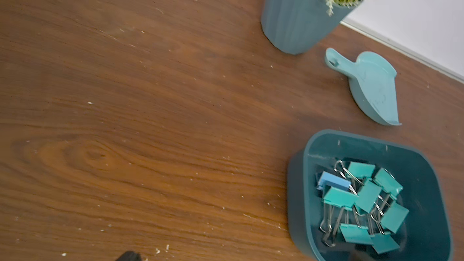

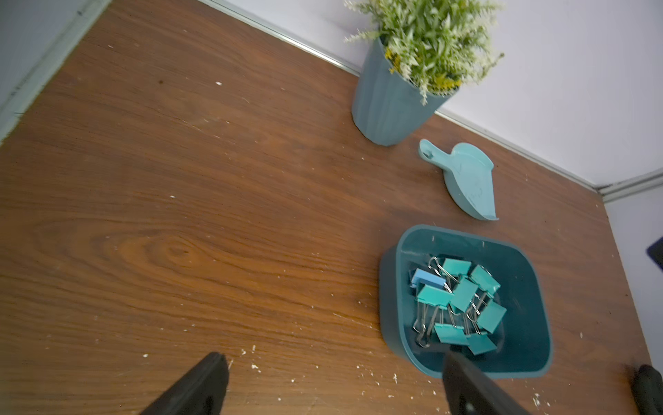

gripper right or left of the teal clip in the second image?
Left
